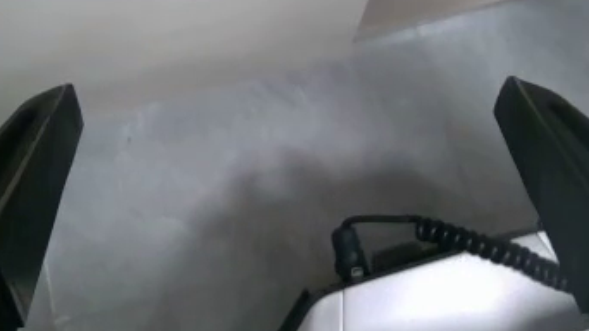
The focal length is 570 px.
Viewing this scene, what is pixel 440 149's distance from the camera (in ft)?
2.469

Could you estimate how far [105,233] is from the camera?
0.709 m

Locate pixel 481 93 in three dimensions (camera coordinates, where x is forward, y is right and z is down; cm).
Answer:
(75.7, 24.6, -9.5)

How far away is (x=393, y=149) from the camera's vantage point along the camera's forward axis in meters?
0.746

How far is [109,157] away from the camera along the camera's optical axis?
0.710m

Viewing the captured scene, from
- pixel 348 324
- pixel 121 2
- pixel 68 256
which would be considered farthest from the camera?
pixel 68 256

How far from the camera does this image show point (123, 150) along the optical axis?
0.712 meters

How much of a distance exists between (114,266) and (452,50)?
1.710 ft

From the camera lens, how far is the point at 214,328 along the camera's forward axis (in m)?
0.720

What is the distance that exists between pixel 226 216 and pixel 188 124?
0.128 meters

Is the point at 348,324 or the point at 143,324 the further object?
the point at 143,324

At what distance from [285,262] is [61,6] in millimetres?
467

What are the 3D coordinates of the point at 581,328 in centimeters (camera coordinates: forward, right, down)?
(52.6, 25.3, 14.3)

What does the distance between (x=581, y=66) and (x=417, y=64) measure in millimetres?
220

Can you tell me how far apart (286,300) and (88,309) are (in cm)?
25.1

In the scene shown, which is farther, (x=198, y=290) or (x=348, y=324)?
(x=198, y=290)

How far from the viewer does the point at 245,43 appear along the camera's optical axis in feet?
1.724

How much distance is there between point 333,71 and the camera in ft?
2.419

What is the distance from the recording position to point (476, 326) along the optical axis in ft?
1.701

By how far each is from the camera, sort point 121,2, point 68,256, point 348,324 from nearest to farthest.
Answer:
point 121,2 < point 348,324 < point 68,256

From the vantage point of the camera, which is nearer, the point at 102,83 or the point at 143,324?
the point at 102,83

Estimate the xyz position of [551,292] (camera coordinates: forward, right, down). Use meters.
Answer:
(0.514, 0.223, 0.109)

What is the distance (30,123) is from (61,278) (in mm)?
650
